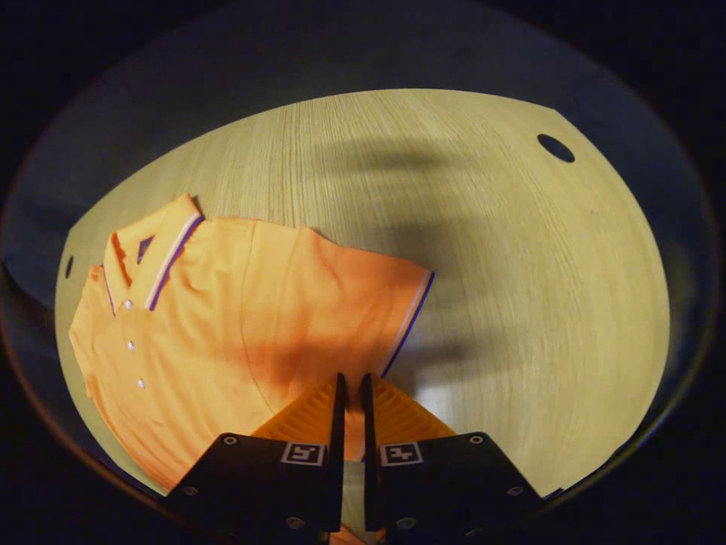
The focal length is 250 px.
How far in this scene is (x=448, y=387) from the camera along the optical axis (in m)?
0.13

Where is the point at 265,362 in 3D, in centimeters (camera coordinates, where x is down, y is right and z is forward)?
(6.8, -6.4, 14.0)

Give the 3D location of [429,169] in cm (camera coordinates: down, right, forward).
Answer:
(-9.4, 5.4, 17.5)

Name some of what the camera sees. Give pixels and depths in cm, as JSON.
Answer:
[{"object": "shirt", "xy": [221, 326], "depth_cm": 14.7}, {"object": "sleeve", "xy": [364, 318], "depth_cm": 14.7}]

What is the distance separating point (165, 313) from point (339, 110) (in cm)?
27.6

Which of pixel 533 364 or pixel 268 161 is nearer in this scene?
pixel 533 364

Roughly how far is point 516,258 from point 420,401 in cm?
13.2

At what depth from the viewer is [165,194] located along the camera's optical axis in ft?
0.62

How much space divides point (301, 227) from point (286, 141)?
11.4 cm

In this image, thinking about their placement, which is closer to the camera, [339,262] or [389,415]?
[389,415]

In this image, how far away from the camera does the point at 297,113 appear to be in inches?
8.04

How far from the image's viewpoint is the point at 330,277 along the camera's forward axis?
15.4 centimetres

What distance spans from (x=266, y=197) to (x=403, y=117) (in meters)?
0.16

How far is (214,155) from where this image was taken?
0.20 m

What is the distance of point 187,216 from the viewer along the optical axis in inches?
6.44

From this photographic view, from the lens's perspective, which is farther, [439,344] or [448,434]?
[439,344]

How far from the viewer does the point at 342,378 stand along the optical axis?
13.2cm

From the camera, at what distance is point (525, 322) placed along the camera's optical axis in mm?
142
